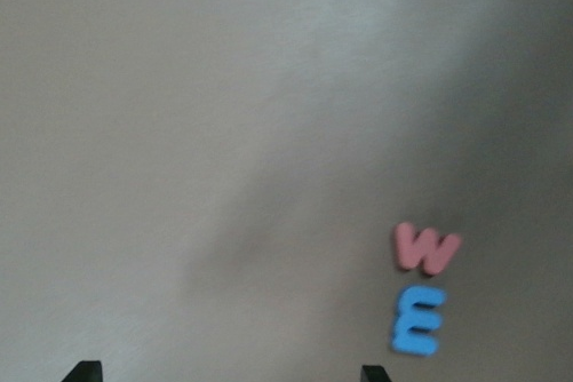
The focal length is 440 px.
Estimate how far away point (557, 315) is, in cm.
25.2
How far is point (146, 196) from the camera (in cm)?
25.2
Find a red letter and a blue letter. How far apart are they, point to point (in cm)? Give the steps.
Red letter: at (423, 248), depth ~ 24.5 cm
Blue letter: at (419, 323), depth ~ 24.5 cm
Gap across the image ~ 4.1 cm
Depth gap = 24.5 - 24.5 = 0.0 cm
Straight-line distance = sqrt(gap across the image**2 + depth gap**2) = sqrt(4.1**2 + 0.0**2) = 4.1 cm
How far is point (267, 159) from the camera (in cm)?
25.2
